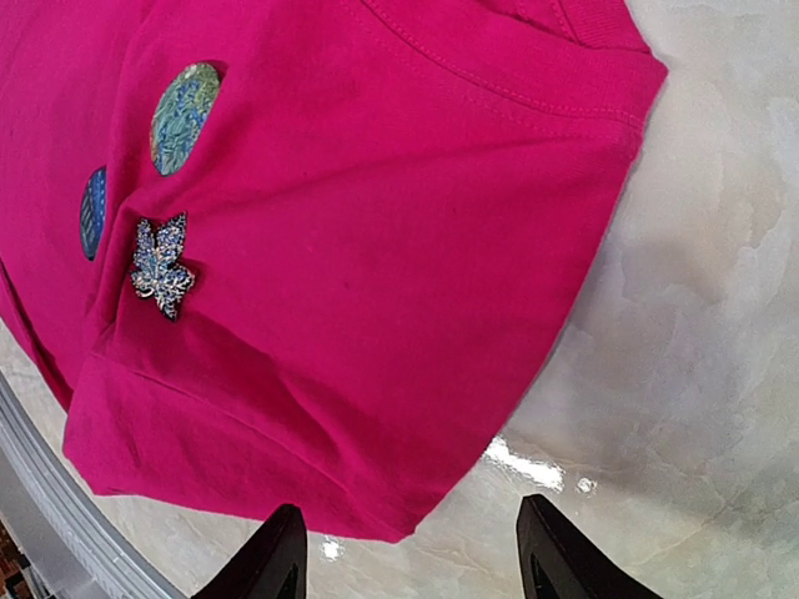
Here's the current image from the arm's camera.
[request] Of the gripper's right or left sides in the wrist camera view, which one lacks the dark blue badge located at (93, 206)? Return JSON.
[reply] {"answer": "right"}
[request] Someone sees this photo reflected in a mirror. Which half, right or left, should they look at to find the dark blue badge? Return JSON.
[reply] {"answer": "right"}
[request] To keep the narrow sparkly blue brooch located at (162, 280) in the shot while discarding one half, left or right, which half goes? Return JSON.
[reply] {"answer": "right"}
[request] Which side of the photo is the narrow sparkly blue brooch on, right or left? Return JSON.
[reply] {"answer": "left"}
